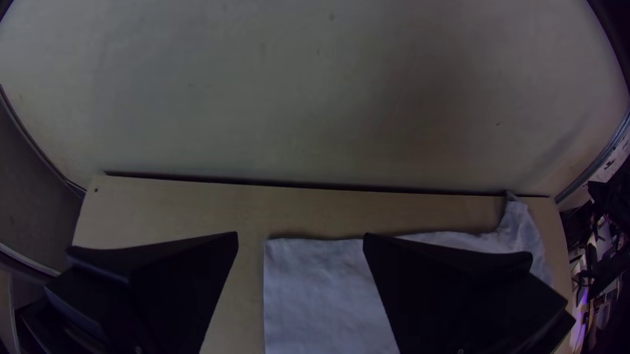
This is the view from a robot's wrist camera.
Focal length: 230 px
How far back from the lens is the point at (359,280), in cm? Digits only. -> 24.6
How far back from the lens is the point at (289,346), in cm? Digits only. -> 19.5
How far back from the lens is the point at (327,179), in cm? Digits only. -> 32.3
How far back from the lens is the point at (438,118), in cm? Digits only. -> 21.8
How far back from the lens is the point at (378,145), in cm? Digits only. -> 26.0
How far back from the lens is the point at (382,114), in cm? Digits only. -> 22.0
